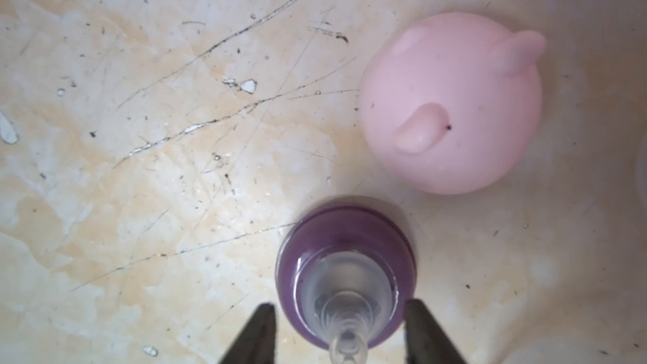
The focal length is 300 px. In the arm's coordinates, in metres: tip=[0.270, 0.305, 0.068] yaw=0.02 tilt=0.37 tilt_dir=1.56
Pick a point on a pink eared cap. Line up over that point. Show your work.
Pink eared cap: at (452, 103)
Spot straight below the gripper: (337, 253)
Offset right in the image: about 0.035 m
Offset up in the image: about 0.067 m
Image right, in the arm's axes = (cos(yaw), sin(yaw)) = (cos(0.02), sin(0.02)) = (1.000, 0.020)
Image up, in the arm's axes = (-sin(yaw), cos(yaw)) = (-0.020, 1.000)
Move = offset right * image right + offset up * image up = 0.035 * (1.000, 0.020) + 0.067 * (-0.020, 1.000) = (0.034, 0.068) m
Target = tip + move = (0.270, 0.305) + (0.034, 0.068) = (0.304, 0.373) m
Length of the move = sqrt(0.034^2 + 0.068^2) = 0.076 m
Lined up before moving (within 0.02 m)? 0.076 >= 0.02, so no
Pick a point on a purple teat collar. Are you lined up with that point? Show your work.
Purple teat collar: at (304, 247)
Spot straight below the gripper: (337, 253)
Offset right in the image: about -0.014 m
Offset up in the image: about 0.011 m
Image right, in the arm's axes = (cos(yaw), sin(yaw)) = (cos(0.02), sin(0.02)) = (1.000, 0.020)
Image up, in the arm's axes = (-sin(yaw), cos(yaw)) = (-0.020, 1.000)
Move = offset right * image right + offset up * image up = -0.014 * (1.000, 0.020) + 0.011 * (-0.020, 1.000) = (-0.014, 0.011) m
Target = tip + move = (0.270, 0.305) + (-0.014, 0.011) = (0.256, 0.316) m
Length of the move = sqrt((-0.014)^2 + 0.011^2) = 0.018 m
Lined up (within 0.02 m)? 0.018 < 0.02, so yes
